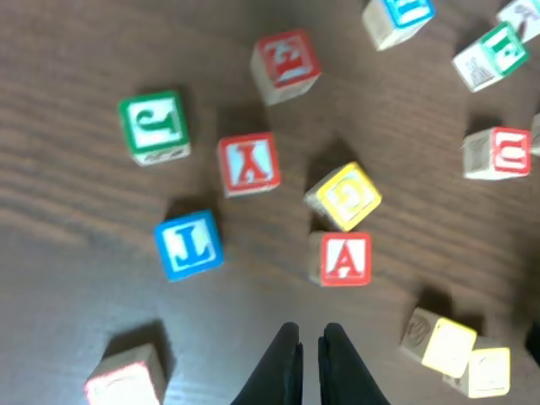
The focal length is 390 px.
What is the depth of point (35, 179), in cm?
21.4
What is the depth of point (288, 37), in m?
0.221
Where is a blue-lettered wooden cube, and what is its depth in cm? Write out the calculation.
Pixel: (188, 238)
Endpoints: (160, 255), (218, 236)
Span in pixels = √((218 - 160)² + (255 - 236)²) = 61 px
True span ≈ 3.1 cm
Depth = focal length · true span / span in pixels = 390 · 3.1 / 61 = 19.8 cm
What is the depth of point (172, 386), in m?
0.227
